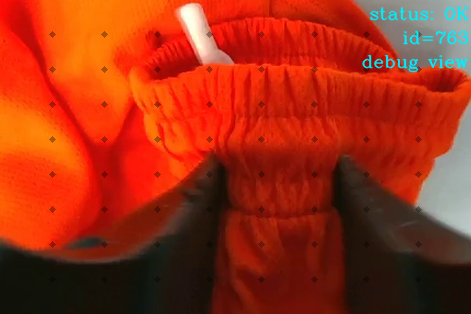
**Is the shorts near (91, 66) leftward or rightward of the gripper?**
left

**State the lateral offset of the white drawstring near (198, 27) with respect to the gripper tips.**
left by 2.6 cm

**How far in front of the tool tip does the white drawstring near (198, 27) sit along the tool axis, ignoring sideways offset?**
2.9 cm

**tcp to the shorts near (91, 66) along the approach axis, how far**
2.5 cm

